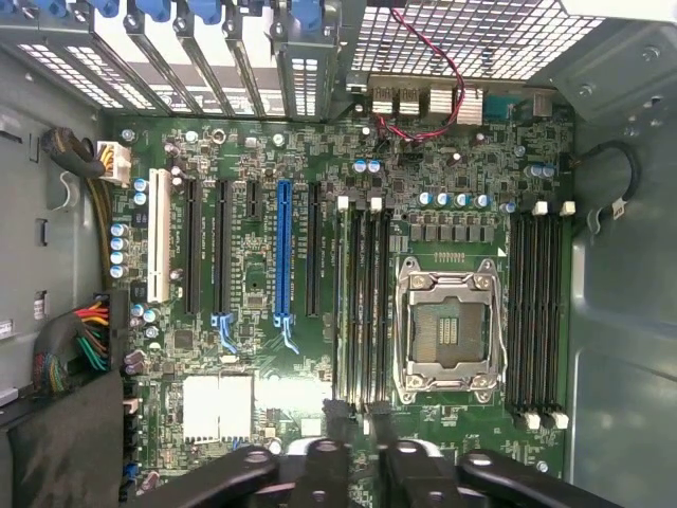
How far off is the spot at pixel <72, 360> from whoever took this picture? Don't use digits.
twenty-five centimetres
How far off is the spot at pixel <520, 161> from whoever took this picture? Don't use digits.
thirty centimetres
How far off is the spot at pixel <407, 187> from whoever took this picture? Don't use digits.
twenty-nine centimetres
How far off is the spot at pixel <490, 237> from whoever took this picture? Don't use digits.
twenty-nine centimetres
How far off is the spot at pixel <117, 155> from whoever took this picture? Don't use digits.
twenty-six centimetres
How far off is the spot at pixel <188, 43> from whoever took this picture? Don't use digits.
eighteen centimetres
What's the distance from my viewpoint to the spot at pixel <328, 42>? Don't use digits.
eighteen centimetres
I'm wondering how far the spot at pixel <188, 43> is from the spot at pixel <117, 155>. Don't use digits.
eleven centimetres
